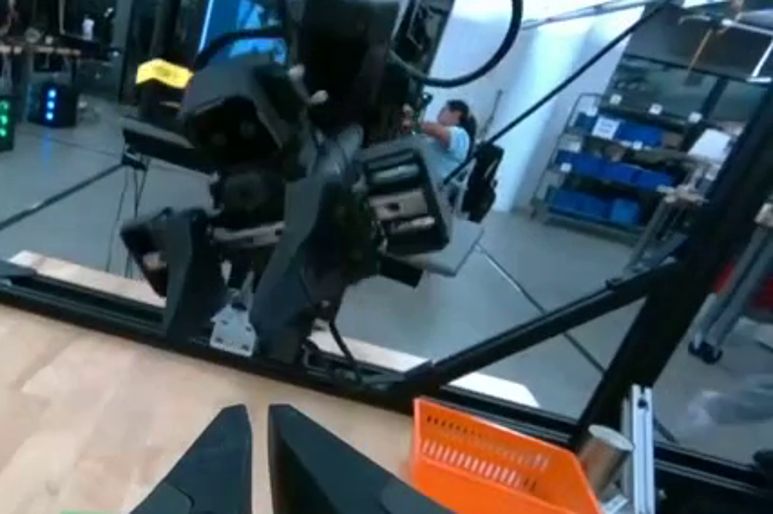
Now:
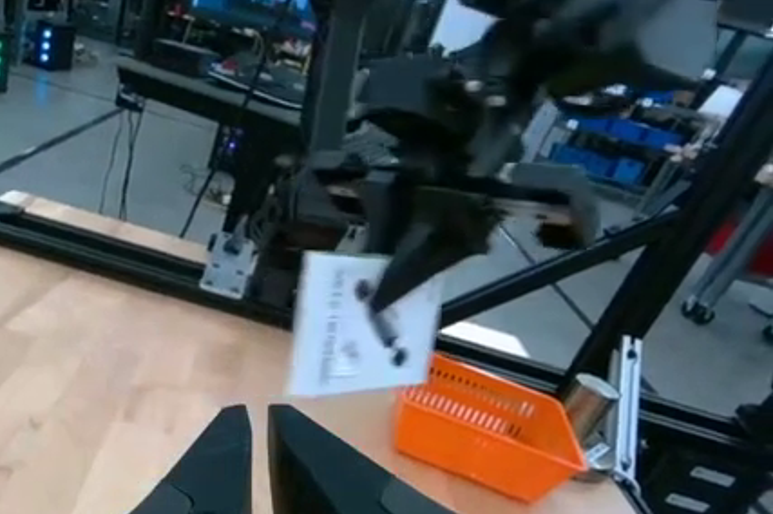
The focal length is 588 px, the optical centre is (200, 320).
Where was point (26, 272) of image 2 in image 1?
[38, 333]
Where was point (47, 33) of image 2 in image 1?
[52, 93]
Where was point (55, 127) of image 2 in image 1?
[60, 182]
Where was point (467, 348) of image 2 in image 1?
[480, 400]
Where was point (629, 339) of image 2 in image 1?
[638, 388]
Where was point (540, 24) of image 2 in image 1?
moved
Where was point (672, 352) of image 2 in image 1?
[685, 395]
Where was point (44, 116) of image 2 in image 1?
[50, 172]
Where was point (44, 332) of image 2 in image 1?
[58, 394]
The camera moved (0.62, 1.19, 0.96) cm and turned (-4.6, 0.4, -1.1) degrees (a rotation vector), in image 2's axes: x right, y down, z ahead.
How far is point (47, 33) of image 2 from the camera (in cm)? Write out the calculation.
In image 1: (52, 93)
Lens distortion: small
Corrected for the turn = (52, 93) rotated by (4.6, -0.4, 1.1) degrees = (47, 33)
Parallax in x = 47 − 47 = 0 px, too small to triangulate
Estimated depth ≈ 506.6 cm
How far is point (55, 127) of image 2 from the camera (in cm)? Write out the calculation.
In image 1: (60, 182)
Lens distortion: small
Corrected for the turn = (60, 182) rotated by (4.6, -0.4, 1.1) degrees = (56, 128)
Parallax in x = 56 − 55 = 1 px, too small to triangulate
Estimated depth ≈ 435.3 cm
